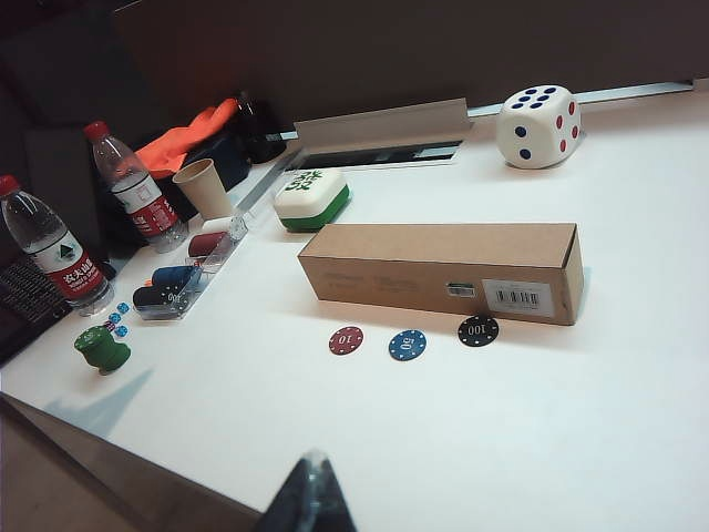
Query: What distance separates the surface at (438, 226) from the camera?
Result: 52.5 cm.
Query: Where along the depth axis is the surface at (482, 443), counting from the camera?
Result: 39.1 cm.
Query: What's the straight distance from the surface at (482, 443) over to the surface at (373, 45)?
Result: 68.5 cm.
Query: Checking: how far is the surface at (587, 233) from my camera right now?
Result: 53.9 cm.
